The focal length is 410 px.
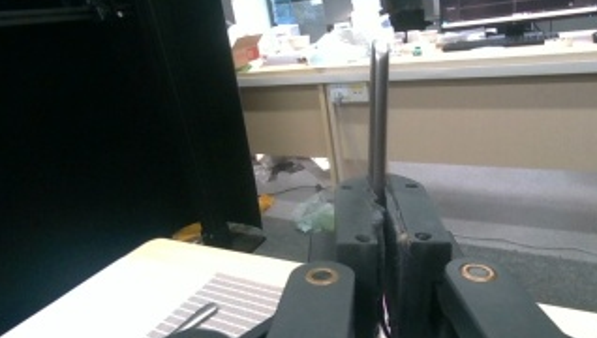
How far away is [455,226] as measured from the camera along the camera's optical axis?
1796 mm

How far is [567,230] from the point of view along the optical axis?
160.3 centimetres

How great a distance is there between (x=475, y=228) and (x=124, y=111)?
1.504 m

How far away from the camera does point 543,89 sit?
132.7 centimetres

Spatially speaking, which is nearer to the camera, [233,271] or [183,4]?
[233,271]

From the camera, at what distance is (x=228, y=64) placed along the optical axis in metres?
1.527

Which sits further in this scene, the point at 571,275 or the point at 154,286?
the point at 571,275

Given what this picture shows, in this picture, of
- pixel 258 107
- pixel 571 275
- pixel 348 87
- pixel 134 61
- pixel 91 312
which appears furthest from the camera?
pixel 258 107

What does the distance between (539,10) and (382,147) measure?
1.898 m

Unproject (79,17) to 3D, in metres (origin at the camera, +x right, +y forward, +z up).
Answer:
(-0.685, 1.366, 0.477)

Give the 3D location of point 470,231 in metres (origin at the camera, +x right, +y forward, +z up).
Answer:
(0.760, 1.732, -0.278)

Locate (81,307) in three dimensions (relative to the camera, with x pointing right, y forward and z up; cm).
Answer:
(-28.1, 55.5, -18.1)

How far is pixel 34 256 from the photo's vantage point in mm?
1322

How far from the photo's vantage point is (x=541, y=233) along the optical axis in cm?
161.1

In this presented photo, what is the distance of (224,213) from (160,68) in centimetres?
63.9

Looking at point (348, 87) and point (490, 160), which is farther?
point (348, 87)

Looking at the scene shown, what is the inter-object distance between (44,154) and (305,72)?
1002 mm

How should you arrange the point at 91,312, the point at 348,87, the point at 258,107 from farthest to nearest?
the point at 258,107 → the point at 348,87 → the point at 91,312

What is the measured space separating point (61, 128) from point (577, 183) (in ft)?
7.402

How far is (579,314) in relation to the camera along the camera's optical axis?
0.397 meters

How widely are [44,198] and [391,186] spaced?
58.28 inches

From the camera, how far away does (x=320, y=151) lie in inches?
75.77

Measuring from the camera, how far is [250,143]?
2.132 m
